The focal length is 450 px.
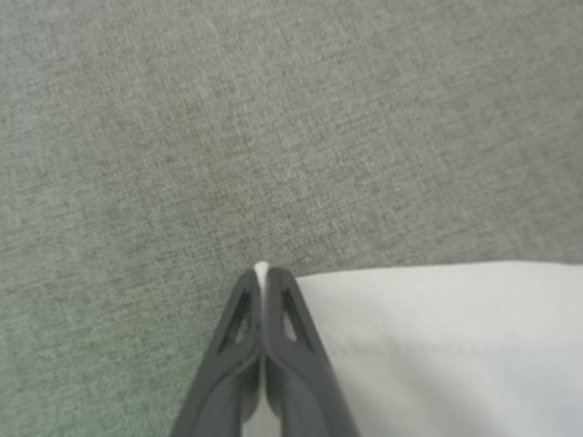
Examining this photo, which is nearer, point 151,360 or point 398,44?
point 151,360

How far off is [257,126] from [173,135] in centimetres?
1.9

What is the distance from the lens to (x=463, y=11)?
0.11 meters

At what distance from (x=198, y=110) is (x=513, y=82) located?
0.07 m

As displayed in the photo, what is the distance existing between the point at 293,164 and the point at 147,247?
37 millimetres

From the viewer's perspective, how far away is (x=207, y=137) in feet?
0.33

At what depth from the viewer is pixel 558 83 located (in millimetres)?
108

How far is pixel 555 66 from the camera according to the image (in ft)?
0.36

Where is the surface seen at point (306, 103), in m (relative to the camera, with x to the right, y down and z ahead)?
(0.003, -0.026, 0.105)

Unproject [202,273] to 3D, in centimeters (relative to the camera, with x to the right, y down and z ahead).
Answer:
(-1.9, 1.2, 9.3)

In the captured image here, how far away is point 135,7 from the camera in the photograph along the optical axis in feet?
0.37

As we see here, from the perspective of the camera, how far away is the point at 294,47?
0.358ft

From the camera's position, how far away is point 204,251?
94mm

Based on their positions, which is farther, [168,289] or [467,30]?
[467,30]

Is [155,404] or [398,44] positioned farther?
[398,44]

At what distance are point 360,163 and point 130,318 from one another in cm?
6.0

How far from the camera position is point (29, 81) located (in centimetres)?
10.7

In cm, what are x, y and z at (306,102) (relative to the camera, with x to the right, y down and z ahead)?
(0.3, -2.6, 10.5)

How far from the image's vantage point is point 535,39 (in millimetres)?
112

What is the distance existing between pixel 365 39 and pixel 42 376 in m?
0.10

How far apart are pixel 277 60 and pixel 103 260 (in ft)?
0.20
